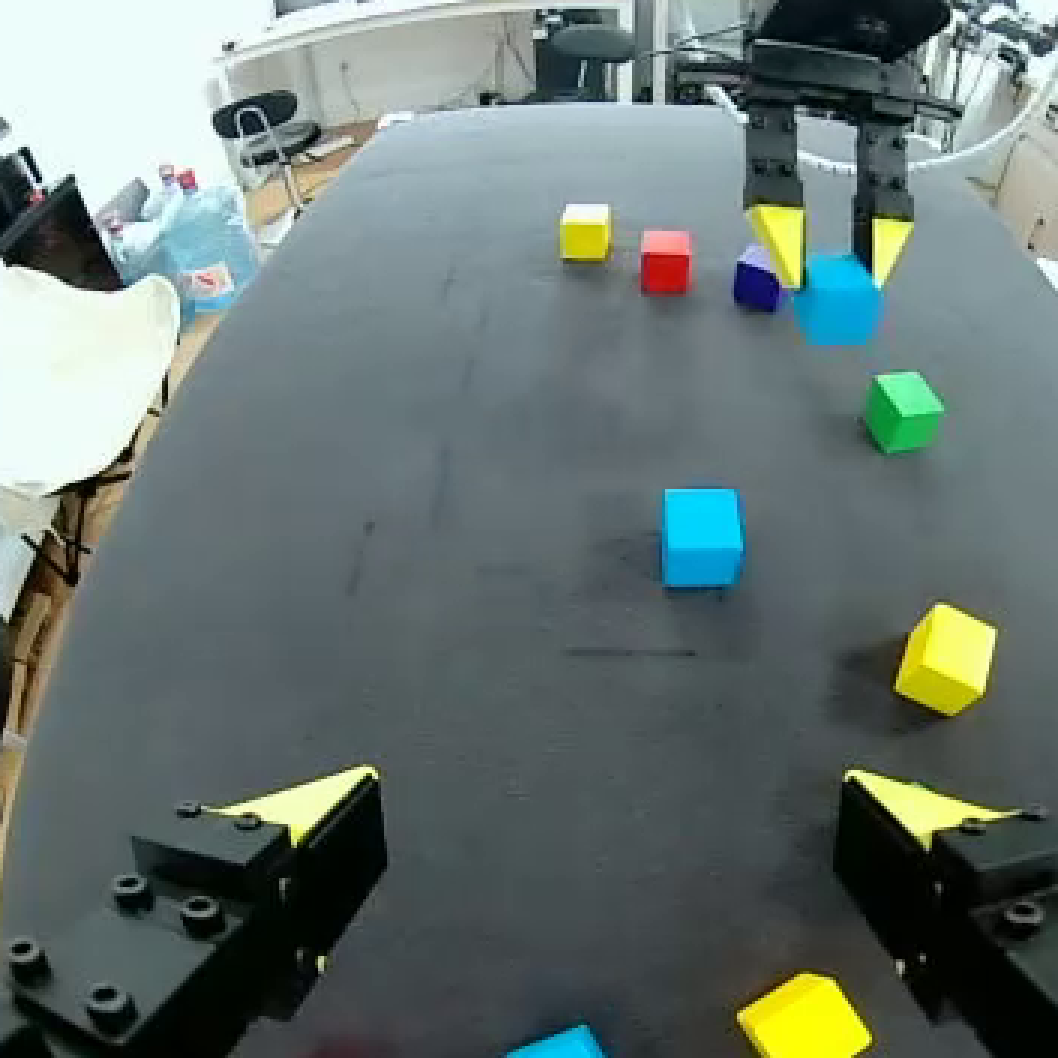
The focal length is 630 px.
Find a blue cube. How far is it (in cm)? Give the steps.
Position in the image: (702, 523)
Edges: (702, 490), (702, 585)
Apparent size = 585 − 490 = 95 px
Real size ≈ 4.0 cm
Depth = focal length × real size / apparent size = 630 × 4.0 / 95 = 26.5 cm
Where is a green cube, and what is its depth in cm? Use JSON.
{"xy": [900, 403], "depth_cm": 29.1}
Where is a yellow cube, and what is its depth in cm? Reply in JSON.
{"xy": [801, 1023], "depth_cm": 15.0}
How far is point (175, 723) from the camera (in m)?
0.231
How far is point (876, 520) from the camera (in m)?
0.289
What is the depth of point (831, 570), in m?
0.274
